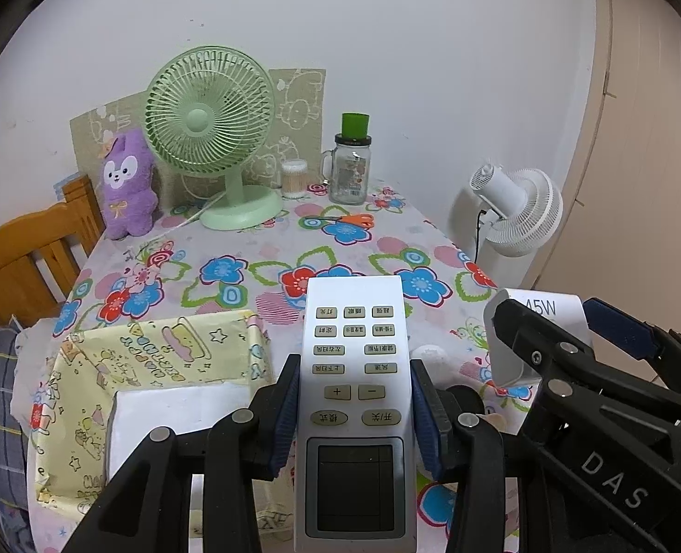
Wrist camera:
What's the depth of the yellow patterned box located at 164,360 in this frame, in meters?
0.206 m
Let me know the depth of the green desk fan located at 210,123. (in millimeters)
327 mm
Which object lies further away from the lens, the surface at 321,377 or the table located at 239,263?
the table located at 239,263
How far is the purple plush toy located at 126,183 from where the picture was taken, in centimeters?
41.6 cm
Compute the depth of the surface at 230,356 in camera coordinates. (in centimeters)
22.2 cm
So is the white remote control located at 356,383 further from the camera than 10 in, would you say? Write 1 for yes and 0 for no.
0
